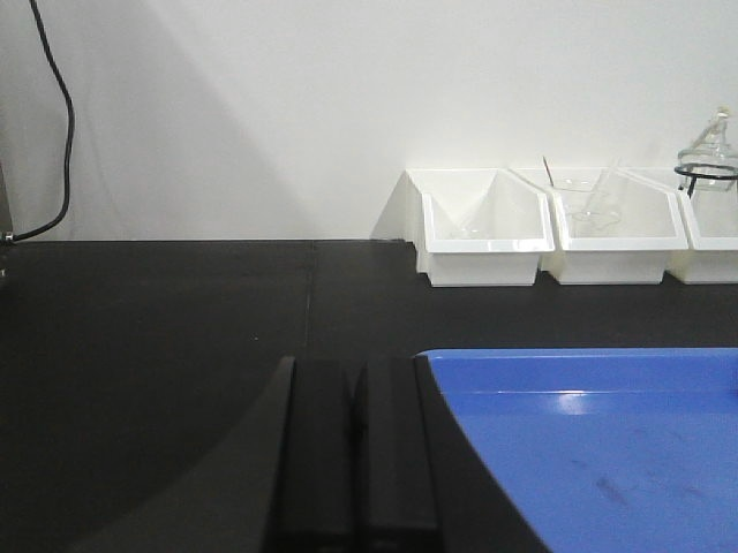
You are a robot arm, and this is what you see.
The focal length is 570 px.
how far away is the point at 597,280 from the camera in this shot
That's 71.7 cm.
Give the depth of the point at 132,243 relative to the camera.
Its depth is about 84.2 cm.
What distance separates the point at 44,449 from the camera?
Depth: 40.6 cm.
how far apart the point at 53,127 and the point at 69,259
Best guess: 18.7 cm.
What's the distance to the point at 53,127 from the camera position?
Somewhere near 79.3 cm.
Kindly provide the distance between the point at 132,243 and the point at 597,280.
approx 64.7 cm
